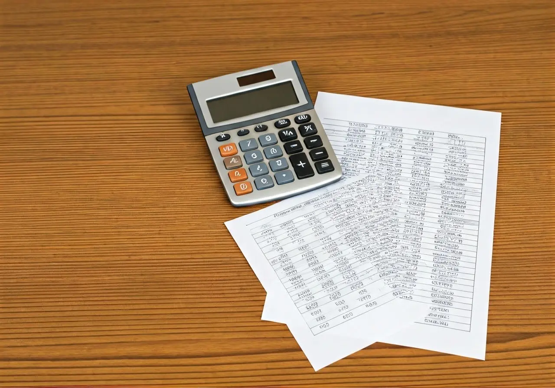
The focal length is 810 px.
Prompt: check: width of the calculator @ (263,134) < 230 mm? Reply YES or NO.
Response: YES.

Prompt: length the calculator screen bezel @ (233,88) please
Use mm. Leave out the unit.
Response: 133

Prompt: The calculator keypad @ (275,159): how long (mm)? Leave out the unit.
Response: 128

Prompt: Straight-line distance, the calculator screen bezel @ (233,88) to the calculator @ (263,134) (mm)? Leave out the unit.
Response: 72

